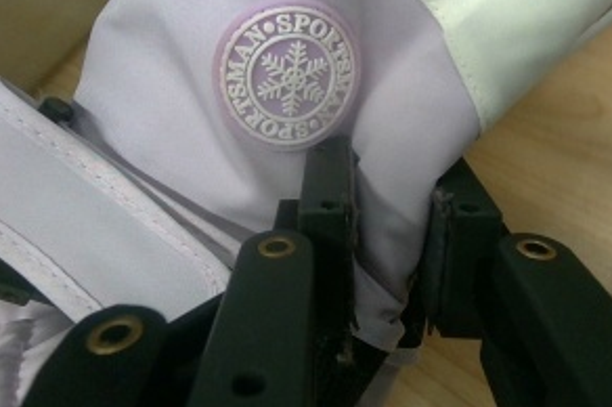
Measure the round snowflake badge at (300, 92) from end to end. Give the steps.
Real size ≈ 2.6 cm
Endpoints: (252, 16), (326, 134)
Size in pixels = √((326 − 252)² + (134 − 16)²) = 139 px
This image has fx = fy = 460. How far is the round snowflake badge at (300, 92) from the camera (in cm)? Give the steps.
Depth = focal length × real size ÷ size in pixels = 460 × 2.6 ÷ 139 = 8.6 cm
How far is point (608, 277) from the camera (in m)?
0.15
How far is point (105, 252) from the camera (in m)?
0.08
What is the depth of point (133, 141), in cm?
8.8
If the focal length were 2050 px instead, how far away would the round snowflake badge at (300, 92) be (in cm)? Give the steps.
Depth = focal length × real size ÷ size in pixels = 2050 × 2.6 ÷ 139 = 38.3 cm
